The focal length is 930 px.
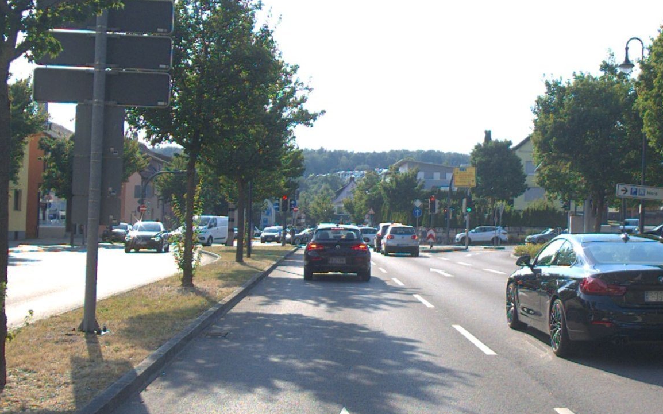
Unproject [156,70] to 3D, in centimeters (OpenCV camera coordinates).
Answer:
(-214, -159, 1145)

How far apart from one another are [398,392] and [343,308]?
8.15m

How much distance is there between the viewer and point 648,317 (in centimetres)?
947

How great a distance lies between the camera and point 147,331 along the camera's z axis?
1150 cm

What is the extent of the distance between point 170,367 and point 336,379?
1.87 metres

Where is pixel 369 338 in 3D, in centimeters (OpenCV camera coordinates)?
(51, 165, 1216)

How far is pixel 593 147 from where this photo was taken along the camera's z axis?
1400 inches

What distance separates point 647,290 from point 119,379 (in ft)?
17.7

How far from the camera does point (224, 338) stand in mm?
11973

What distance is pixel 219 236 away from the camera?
6152cm

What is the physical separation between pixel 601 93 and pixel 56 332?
2953cm

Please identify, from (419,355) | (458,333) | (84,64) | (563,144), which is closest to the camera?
(419,355)

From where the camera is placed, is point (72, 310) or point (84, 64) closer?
point (84, 64)

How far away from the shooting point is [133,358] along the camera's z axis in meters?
9.45

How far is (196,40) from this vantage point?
60.1 ft

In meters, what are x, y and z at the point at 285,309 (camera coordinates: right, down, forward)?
(-0.80, 1.71, 16.18)

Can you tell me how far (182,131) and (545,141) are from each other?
22282 millimetres

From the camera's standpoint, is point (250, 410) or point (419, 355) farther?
point (419, 355)

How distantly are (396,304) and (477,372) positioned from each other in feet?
26.4

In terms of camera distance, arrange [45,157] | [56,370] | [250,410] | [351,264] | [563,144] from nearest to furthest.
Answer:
[250,410]
[56,370]
[351,264]
[563,144]
[45,157]

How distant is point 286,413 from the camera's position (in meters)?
7.23

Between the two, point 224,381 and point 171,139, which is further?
point 171,139

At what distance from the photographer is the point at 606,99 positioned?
36039mm
